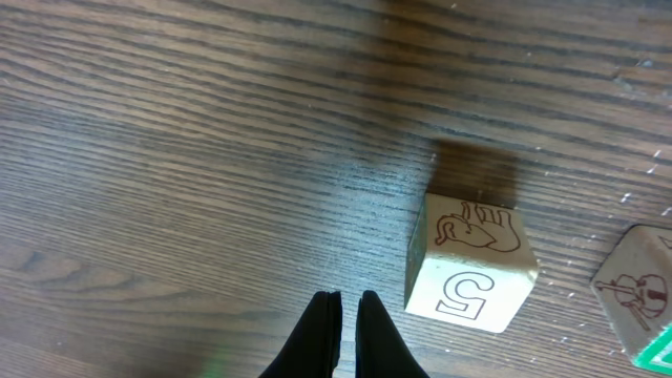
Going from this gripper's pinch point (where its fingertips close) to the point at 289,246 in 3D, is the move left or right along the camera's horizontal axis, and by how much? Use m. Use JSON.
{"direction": "left", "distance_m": 0.019}

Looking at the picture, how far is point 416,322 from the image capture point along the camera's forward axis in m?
0.154

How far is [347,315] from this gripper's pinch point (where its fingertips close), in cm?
7.1

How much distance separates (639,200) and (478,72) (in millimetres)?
64

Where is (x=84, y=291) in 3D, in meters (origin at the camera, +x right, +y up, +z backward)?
(-0.149, -0.060, -0.200)

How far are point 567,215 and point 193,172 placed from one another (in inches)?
5.28

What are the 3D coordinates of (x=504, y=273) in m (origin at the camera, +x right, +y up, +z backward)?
(0.044, -0.022, -0.090)

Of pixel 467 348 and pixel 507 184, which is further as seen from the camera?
pixel 467 348

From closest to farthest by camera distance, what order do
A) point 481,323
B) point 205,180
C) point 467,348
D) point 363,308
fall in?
point 363,308, point 481,323, point 205,180, point 467,348

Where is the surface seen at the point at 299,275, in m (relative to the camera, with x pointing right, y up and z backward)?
(-0.017, -0.038, -0.153)

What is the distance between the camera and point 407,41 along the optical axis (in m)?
0.093

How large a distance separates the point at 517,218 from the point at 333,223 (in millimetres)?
64

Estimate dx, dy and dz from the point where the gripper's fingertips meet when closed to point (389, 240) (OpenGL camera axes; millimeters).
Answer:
(21, 14, -36)

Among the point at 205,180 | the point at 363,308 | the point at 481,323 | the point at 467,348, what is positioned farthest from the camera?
the point at 467,348

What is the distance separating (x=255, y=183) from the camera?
0.426 ft

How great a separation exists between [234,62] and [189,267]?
0.106m

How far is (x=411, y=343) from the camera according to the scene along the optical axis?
16.3 centimetres

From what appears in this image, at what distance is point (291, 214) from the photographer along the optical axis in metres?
0.135

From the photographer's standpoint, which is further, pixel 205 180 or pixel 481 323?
pixel 205 180

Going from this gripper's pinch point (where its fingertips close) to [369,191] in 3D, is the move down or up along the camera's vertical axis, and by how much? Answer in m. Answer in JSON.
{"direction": "up", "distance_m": 0.033}

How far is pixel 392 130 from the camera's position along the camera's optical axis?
0.352 ft

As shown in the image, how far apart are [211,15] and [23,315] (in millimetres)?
261

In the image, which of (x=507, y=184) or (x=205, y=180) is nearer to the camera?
(x=507, y=184)

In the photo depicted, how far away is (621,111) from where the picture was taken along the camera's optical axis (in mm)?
91

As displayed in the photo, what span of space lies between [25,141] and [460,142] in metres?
0.174

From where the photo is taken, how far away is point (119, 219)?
0.158 m

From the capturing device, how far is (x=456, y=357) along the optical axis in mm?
161
